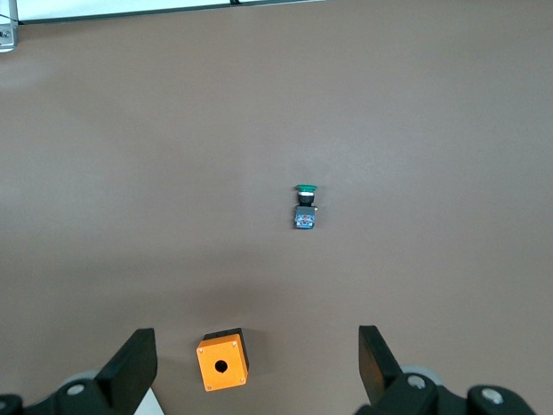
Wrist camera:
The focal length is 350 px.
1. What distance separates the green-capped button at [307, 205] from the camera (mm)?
622 millimetres.
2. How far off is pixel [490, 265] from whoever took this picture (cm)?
63.4 centimetres.
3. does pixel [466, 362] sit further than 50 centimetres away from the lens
Yes.
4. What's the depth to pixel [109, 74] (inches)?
25.4 inches.
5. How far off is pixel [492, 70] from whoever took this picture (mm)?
620 millimetres.
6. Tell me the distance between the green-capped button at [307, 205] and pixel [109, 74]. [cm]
44.5 centimetres.
